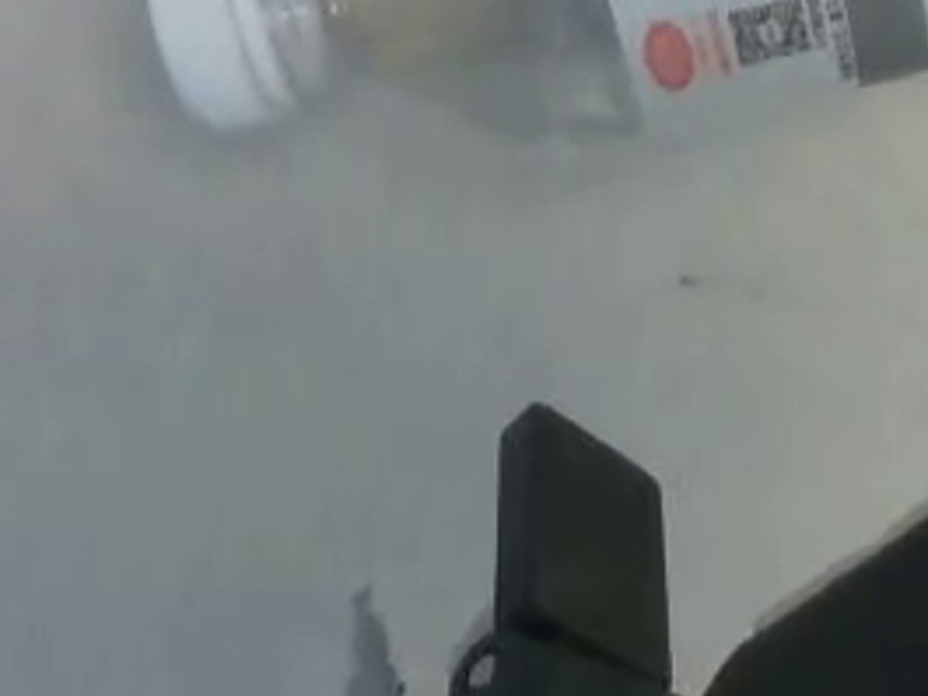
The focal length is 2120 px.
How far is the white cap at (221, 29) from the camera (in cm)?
34.4
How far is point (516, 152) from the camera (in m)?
0.403
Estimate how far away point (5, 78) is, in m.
0.386
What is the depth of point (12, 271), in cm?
41.0
